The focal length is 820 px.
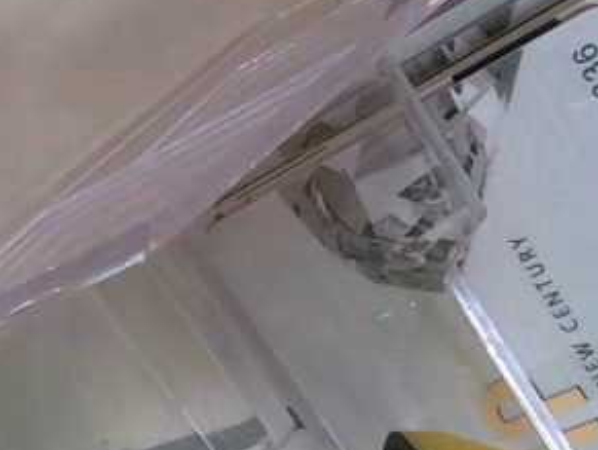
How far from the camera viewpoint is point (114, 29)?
0.127 m

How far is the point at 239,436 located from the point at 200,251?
0.115 ft

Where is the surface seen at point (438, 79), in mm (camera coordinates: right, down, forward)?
(15, -16, 94)

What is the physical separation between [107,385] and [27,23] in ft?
0.179

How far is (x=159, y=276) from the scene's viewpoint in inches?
4.64

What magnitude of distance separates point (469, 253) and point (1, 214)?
6.1 centimetres

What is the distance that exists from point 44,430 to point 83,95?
5.0 cm

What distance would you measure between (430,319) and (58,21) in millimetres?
69

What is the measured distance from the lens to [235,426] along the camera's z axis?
12.8 centimetres

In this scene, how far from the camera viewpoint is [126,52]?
128 millimetres

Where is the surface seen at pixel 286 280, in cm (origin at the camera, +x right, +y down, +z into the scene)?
(-0.2, 0.7, 10.5)

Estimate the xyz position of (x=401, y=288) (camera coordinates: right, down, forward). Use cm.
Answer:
(1.2, 0.8, 10.3)

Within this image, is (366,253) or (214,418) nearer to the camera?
(366,253)

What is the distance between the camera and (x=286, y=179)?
0.326 ft

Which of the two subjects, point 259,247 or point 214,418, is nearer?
point 259,247

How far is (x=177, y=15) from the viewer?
13.6cm

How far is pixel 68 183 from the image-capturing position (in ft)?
0.380

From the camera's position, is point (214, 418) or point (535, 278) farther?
point (214, 418)

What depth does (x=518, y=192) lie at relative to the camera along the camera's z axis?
96 mm

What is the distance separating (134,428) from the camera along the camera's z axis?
11.6 centimetres

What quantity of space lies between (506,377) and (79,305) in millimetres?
56
